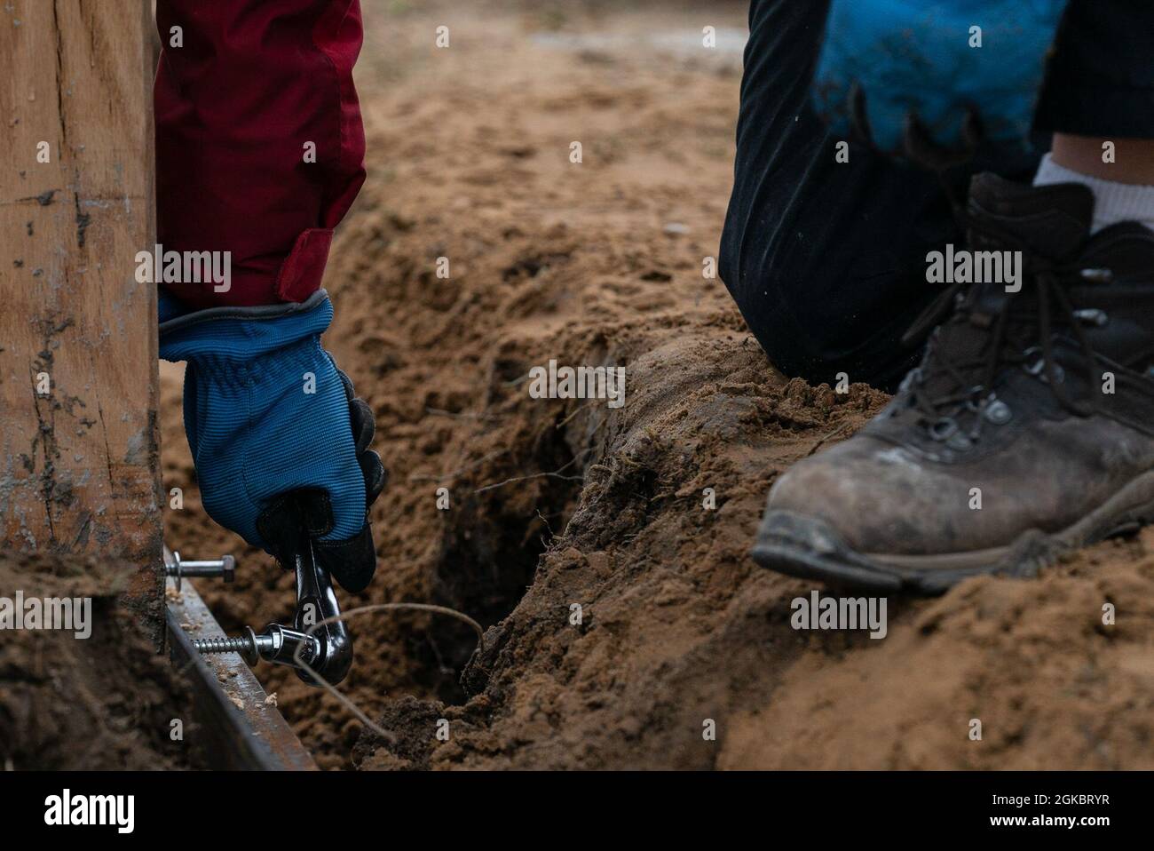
Give me the depth of the blue work glove at <278, 432>.
Answer:
Around 96.5 cm
quick q: pixel <809, 632> under 33 cm from the cam? (Y/N)
Answer:
N
Figure out whether pixel <66, 9> or pixel <773, 11> is nearer the camera.
Answer:
Pixel <66, 9>
Could you estimate how far pixel <313, 35> is from the camera?
Answer:
Around 92.2 cm
